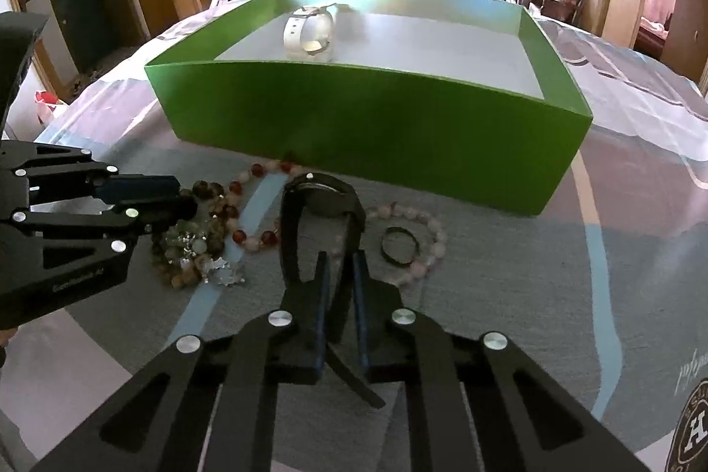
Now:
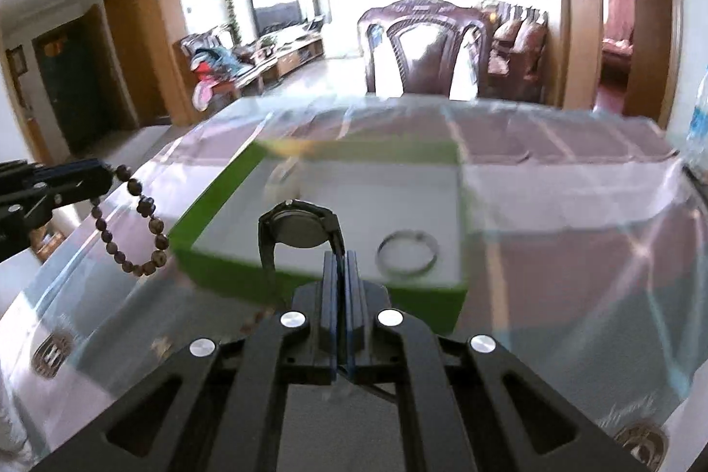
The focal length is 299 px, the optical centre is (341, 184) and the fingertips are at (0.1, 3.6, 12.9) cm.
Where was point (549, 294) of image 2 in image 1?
[633, 196]
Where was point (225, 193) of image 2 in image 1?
[235, 37]
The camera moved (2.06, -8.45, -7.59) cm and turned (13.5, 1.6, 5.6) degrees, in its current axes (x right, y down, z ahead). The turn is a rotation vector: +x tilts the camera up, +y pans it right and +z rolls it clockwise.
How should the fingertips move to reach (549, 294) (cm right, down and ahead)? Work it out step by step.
In image 1: (633, 196)
Lens distortion: too large to triangulate
Depth ≈ 22.4 cm
Right of the camera ≈ 20.2 cm
Down from the camera ≈ 10.6 cm
From the fingertips = (right, down, depth) − fingertips = (20.2, 10.6, 22.4) − (0.1, 3.6, 12.9) = (20.1, 7.0, 9.5) cm
Between the fingers? no
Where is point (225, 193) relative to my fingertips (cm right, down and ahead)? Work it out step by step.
In image 1: (235, 37)
Lens distortion: too large to triangulate
Depth ≈ 35.2 cm
Right of the camera ≈ -14.4 cm
Down from the camera ≈ 1.0 cm
From the fingertips = (right, down, depth) − fingertips = (-14.4, 1.0, 35.2) − (0.1, 3.6, 12.9) = (-14.5, -2.6, 22.3) cm
Between the fingers? no
